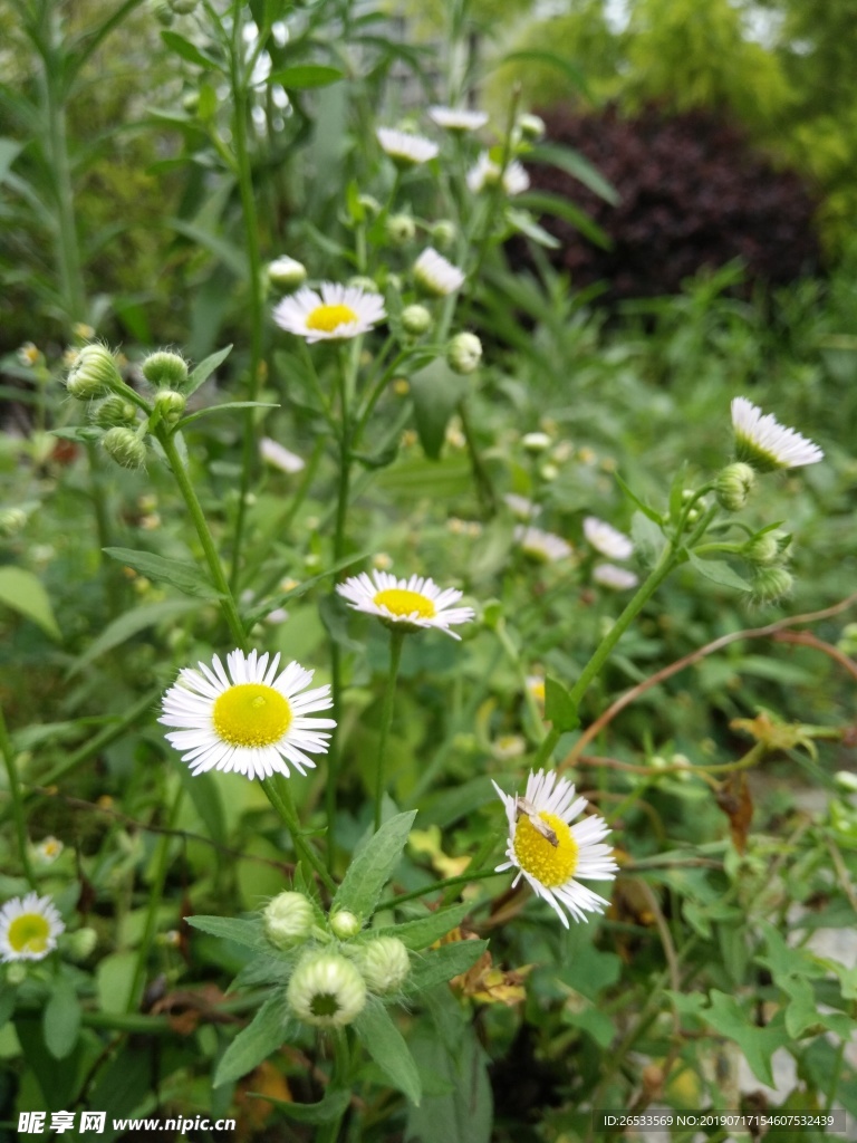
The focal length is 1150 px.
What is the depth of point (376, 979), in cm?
12.3
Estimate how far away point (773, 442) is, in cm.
15.7
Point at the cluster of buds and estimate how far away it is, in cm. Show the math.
Location: (333, 960)
Edge pixels: (266, 909), (390, 996)
Size in the image = √((390 − 266)² + (996 − 909)²) = 151 px
Actual size ≈ 1.6 cm
Distance = focal length × actual size / size in the image = 1150 × 1.6 / 151 = 12.2 cm
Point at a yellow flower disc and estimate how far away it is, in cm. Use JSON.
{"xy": [251, 714], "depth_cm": 14.0}
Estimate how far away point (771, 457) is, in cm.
15.7
